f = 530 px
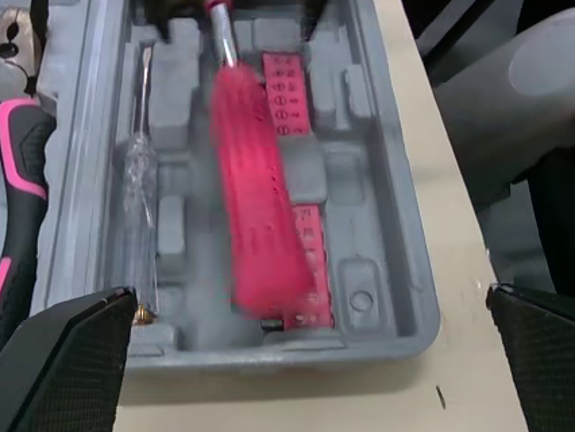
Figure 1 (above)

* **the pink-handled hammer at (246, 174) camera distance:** 18.4 cm
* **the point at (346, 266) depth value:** 18.2 cm
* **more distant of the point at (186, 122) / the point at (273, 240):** The point at (186, 122)
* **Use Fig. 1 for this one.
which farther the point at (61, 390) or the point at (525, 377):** The point at (525, 377)
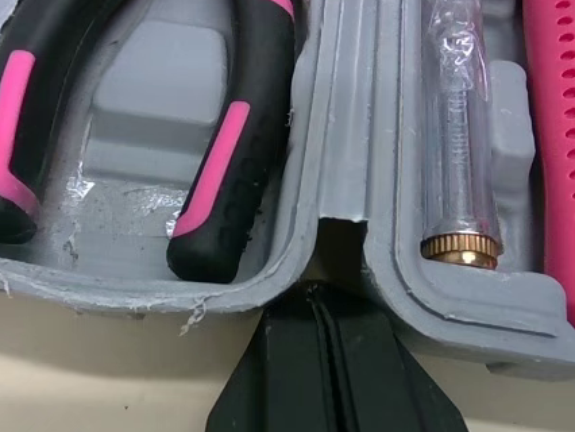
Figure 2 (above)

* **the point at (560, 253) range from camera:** 9.4 cm
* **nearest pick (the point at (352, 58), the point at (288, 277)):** The point at (288, 277)
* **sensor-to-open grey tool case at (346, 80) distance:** 9.7 cm
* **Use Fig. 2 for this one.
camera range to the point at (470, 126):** 9.6 cm
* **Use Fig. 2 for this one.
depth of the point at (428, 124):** 9.7 cm
